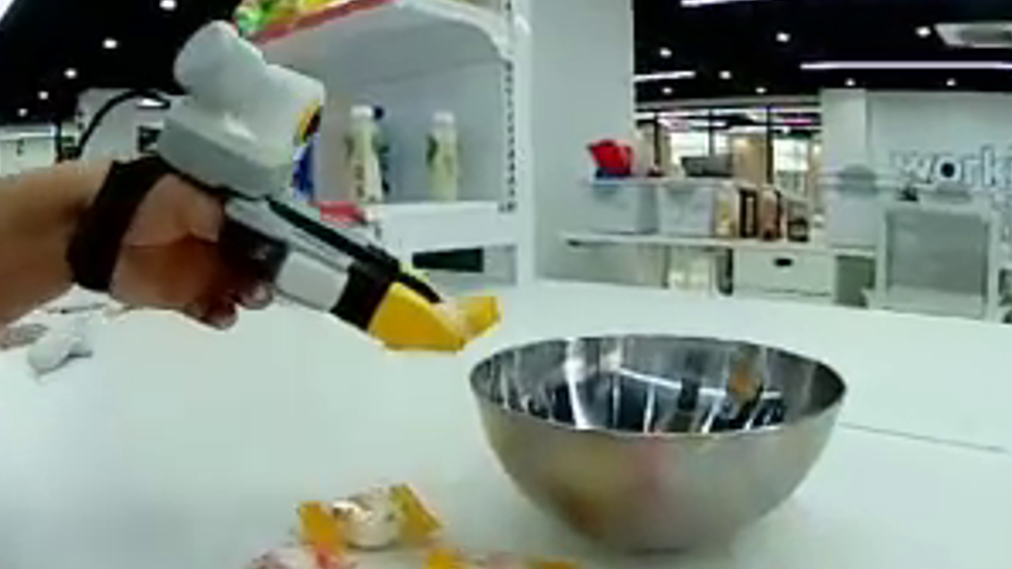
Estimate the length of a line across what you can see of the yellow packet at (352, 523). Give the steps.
Physical size ≈ 6.9 cm
Endpoints: (305, 531), (426, 511)
Apparent size = √((426 − 305)² + (531 − 511)²) = 123 px
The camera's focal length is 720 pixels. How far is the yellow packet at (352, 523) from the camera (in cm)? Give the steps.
Distance = focal length × physical size / apparent size = 720 × 6.9 / 123 = 40.4 cm
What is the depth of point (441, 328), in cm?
34.5
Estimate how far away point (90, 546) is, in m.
0.350
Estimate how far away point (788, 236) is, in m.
2.558
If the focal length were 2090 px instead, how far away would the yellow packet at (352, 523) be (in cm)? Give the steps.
Distance = focal length × physical size / apparent size = 2090 × 6.9 / 123 = 117.2 cm
